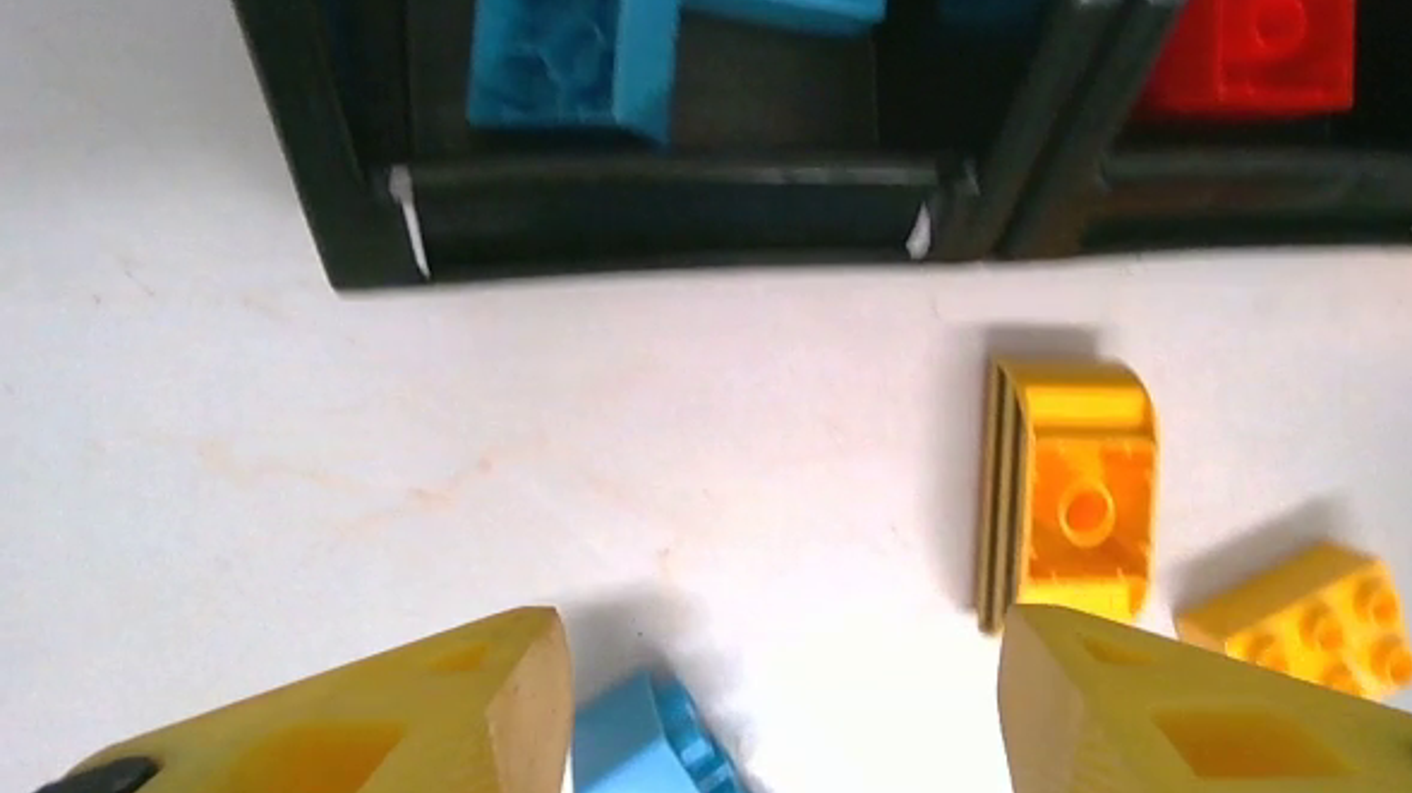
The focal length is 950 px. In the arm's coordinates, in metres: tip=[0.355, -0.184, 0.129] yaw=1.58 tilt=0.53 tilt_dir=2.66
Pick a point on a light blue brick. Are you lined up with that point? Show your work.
Light blue brick: at (571, 53)
Spot straight below the gripper: (644, 477)
Offset right in the image ≈ -0.016 m
Offset up in the image ≈ 0.082 m
Image right, in the arm's axes = (cos(yaw), sin(yaw)) = (cos(1.58), sin(1.58)) = (-0.009, 1.000)
Image up, in the arm's axes = (-sin(yaw), cos(yaw)) = (-1.000, -0.009)
Move = offset right × image right + offset up × image up = -0.016 × (-0.009, 1.000) + 0.082 × (-1.000, -0.009) = (-0.082, -0.017) m
Goal = tip + move = (0.355, -0.184) + (-0.082, -0.017) = (0.273, -0.201) m
Length of the move = √((-0.082)² + (-0.017)²) = 0.084 m
Lined up (within 0.02 m)? 0.084 ≥ 0.02, so no
